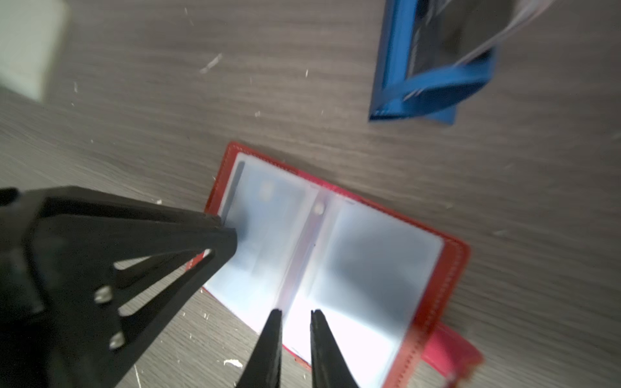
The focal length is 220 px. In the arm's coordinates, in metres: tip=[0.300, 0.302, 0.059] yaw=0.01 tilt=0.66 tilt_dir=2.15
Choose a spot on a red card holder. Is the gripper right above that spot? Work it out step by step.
Red card holder: at (432, 344)
Spot straight below the gripper: (321, 289)
Gap right in the image ~ 0.058 m
Gap up in the image ~ -0.019 m
Image right, in the arm's axes = (cos(yaw), sin(yaw)) = (cos(0.01), sin(0.01)) = (1.000, 0.010)
Image up, in the arm's axes = (-sin(yaw), cos(yaw)) = (-0.010, 1.000)
Move = gap right * image right + gap up * image up = 0.058 * (1.000, 0.010) + (-0.019) * (-0.010, 1.000) = (0.058, -0.018) m
Target = tip + move = (0.300, 0.302) + (0.058, -0.018) = (0.358, 0.284) m
Length of the move = sqrt(0.058**2 + (-0.018)**2) = 0.061 m
Lined up (within 0.02 m)? 0.061 >= 0.02, so no
